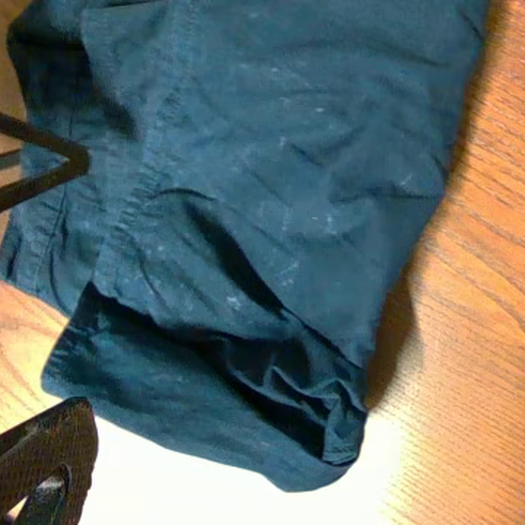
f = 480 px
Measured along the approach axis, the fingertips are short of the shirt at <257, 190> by 21.8 centimetres.
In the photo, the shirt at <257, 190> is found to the left of the gripper.
